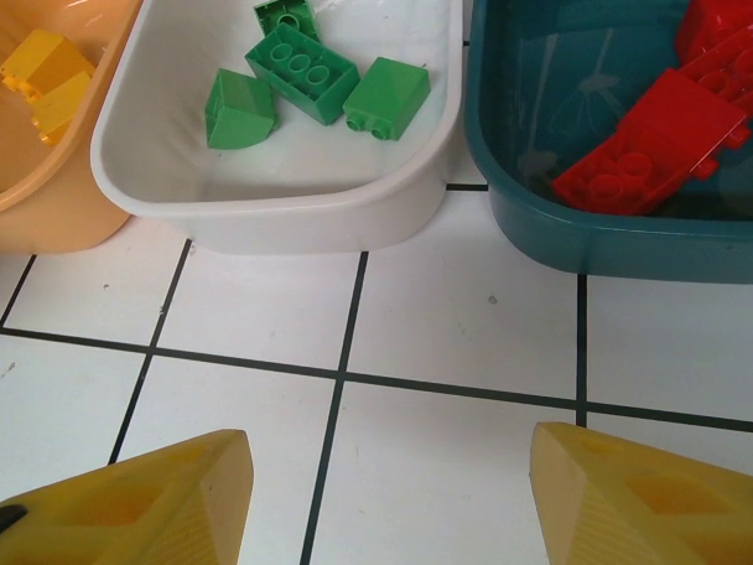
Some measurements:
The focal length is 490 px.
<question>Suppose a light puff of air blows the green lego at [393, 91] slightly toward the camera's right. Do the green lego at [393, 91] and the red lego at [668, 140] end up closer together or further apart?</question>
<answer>closer together</answer>
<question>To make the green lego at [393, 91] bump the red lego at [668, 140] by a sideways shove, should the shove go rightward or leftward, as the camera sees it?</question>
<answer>rightward</answer>
